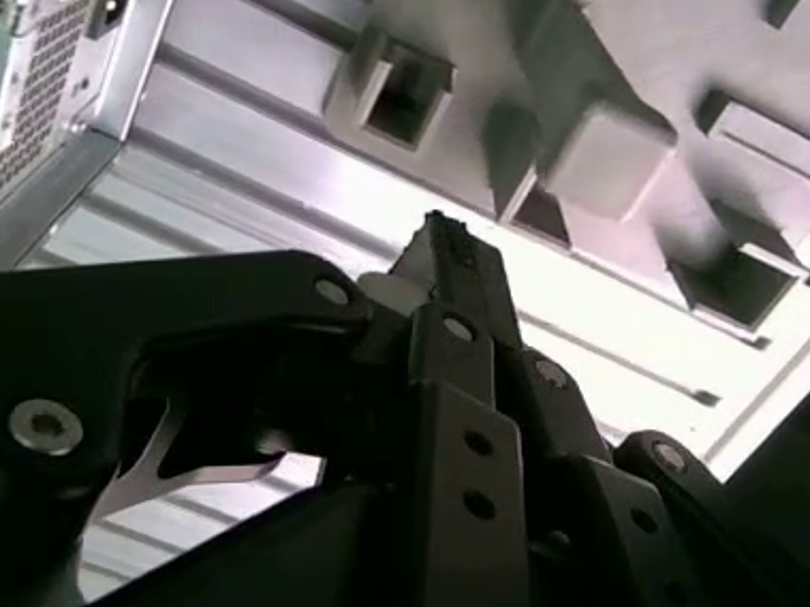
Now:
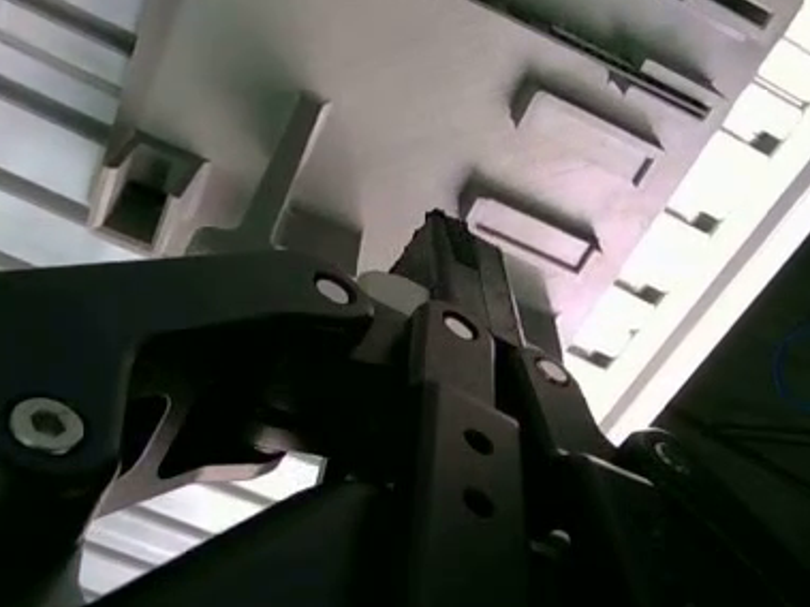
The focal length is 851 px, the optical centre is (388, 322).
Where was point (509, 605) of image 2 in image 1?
on the gripper
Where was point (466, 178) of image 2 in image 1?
[711, 86]
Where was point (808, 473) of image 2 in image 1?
out of view
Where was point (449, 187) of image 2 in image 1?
[692, 96]
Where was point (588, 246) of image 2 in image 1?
out of view
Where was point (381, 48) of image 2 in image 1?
out of view
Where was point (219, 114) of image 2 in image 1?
[473, 18]
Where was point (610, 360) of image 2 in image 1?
out of view
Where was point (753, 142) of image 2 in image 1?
out of view
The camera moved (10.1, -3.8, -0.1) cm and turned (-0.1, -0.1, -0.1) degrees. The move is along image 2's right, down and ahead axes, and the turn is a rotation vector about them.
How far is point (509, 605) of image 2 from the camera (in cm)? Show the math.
Same point in image 1: it moves with the camera, so can't triangulate
Depth by eye ~ 7.6 cm
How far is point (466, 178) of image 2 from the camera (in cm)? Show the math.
Same point in image 1: (711, 86)
Lens distortion: small
Without the rotation = (711, 86) rotated by (0.1, 0.1, 0.1) degrees = (713, 85)
Disparity in x = 713 - 466 = 247 px
Pixels from centre = 713 - 388 = 325 px
Depth = (focal length * move right - pixels from centre * move ahead) / disparity = (851 * 10.1 - 325 * (-0.1)) / 247 = (8595.1 - (-32.5)) / 247 = 8627.6 / 247 = 34.9 cm
